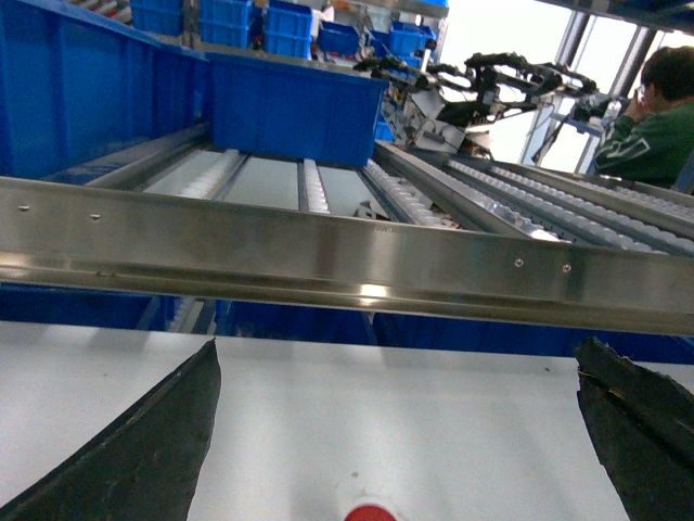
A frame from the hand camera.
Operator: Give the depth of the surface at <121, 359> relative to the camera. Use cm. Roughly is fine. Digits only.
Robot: 44
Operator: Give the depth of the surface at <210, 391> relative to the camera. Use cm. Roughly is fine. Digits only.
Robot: 10
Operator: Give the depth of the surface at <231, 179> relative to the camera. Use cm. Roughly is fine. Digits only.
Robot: 69
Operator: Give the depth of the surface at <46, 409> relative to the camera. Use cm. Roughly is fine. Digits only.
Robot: 38
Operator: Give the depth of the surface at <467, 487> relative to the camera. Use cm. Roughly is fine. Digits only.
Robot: 38
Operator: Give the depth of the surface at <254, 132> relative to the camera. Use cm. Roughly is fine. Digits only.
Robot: 83
